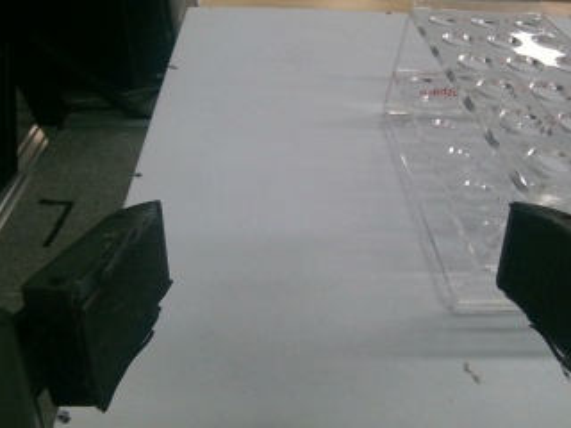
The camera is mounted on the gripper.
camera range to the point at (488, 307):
0.17 m
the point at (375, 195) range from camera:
0.22 m
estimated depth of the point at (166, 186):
0.21 m
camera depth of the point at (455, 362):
0.15 m
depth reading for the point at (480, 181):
0.22 m
